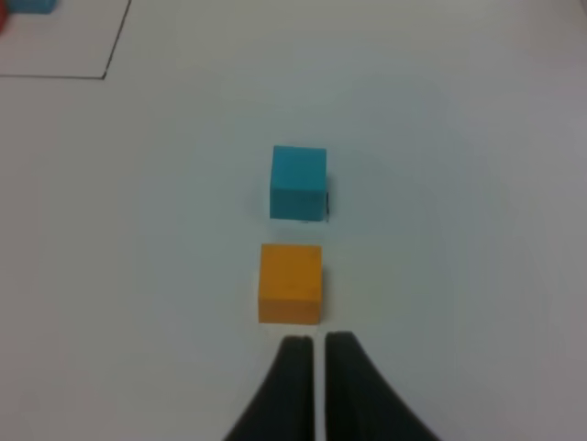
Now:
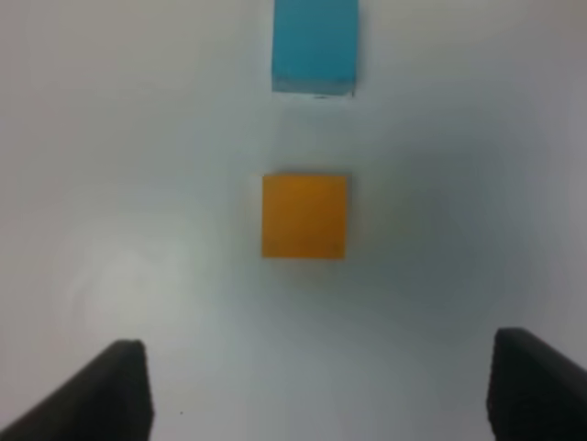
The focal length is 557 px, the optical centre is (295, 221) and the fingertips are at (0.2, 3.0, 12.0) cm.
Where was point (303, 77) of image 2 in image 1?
[291, 192]
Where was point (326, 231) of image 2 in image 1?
[306, 276]
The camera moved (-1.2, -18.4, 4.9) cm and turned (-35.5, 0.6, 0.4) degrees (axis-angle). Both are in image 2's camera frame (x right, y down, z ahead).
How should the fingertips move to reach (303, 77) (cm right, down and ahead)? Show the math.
Same point in image 1: (291, 192)
Lens distortion: small
Corrected for the turn = (291, 192) rotated by (35.5, -0.6, -0.4) degrees = (281, -222)
Parallax in y = -222 - 77 = -299 px
Pixels from centre = -222 - 221 = -443 px
Depth = (focal length * move down - pixels from centre * move ahead) / parallax = (557 * (-18.4) - (-443) * 4.9) / (-299) = (-10248.8 - (-2170.7)) / (-299) = -8078.1 / (-299) = 27.0 cm
Right of the camera = (x - centre x) * depth / focal length = (303 - 295) * 27.0 / 557 = 0.4 cm
Down from the camera = (y - centre y) * depth / focal length = (77 - 221) * 27.0 / 557 = -7.0 cm
Offset = (right, down, depth) - fingertips = (0.4, -7.0, 27.0) - (0.2, 3.0, 12.0) = (0.2, -10.0, 15.0) cm
Between the fingers? no
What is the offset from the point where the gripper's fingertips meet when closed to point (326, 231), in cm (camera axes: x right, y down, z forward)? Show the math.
Same point in image 1: (306, 276)
Lens distortion: small
Corrected for the turn = (306, 276) rotated by (35.5, -0.6, -0.4) degrees = (300, -99)
Parallax in y = -99 - 231 = -330 px
Pixels from centre = -99 - 221 = -320 px
Depth = (focal length * move down - pixels from centre * move ahead) / parallax = (557 * (-18.4) - (-320) * 4.9) / (-330) = (-10248.8 - (-1568)) / (-330) = -8680.8 / (-330) = 26.3 cm
Right of the camera = (x - centre x) * depth / focal length = (326 - 295) * 26.3 / 557 = 1.5 cm
Down from the camera = (y - centre y) * depth / focal length = (231 - 221) * 26.3 / 557 = 0.5 cm
Offset = (right, down, depth) - fingertips = (1.5, 0.5, 26.3) - (0.2, 3.0, 12.0) = (1.3, -2.5, 14.3) cm
Between the fingers? no
